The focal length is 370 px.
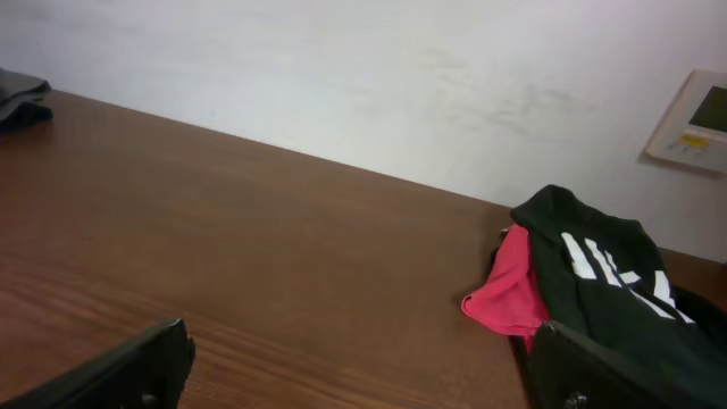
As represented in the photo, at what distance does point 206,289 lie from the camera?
32.7 centimetres

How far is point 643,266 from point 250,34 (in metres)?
0.64

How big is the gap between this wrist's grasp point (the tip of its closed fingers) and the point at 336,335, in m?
0.23

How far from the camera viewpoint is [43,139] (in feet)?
1.65

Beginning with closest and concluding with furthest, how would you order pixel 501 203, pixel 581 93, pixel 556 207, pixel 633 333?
pixel 633 333
pixel 556 207
pixel 581 93
pixel 501 203

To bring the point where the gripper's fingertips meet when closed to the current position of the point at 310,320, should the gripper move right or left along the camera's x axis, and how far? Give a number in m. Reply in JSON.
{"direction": "left", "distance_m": 0.043}

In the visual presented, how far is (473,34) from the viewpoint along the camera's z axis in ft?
1.69

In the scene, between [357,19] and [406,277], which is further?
[357,19]

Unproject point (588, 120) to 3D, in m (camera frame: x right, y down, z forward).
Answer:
(0.337, -0.122, 0.539)

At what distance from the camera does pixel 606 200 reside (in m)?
0.59

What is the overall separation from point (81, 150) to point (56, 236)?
20.2 centimetres

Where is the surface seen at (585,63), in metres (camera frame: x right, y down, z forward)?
(0.312, -0.194, 0.505)

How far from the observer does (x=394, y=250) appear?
0.44m

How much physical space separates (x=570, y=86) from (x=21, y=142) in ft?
2.47

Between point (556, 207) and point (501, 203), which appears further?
point (501, 203)

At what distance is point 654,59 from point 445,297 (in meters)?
0.43

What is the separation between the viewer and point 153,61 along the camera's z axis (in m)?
0.61

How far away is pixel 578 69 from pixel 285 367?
53.0cm

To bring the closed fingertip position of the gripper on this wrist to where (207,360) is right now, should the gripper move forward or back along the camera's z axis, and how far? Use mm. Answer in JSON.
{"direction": "forward", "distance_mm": 174}

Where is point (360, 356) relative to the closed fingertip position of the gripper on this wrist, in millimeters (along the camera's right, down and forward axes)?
(1, 89, 205)

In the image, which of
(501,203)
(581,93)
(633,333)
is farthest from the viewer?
(501,203)

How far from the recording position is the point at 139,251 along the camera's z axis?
0.35 metres

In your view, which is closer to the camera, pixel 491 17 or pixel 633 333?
pixel 633 333

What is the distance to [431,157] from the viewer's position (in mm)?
608

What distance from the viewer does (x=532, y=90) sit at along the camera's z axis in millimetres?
533

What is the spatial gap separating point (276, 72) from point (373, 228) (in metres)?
0.31

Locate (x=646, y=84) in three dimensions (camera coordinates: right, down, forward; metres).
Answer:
(0.396, -0.164, 0.504)
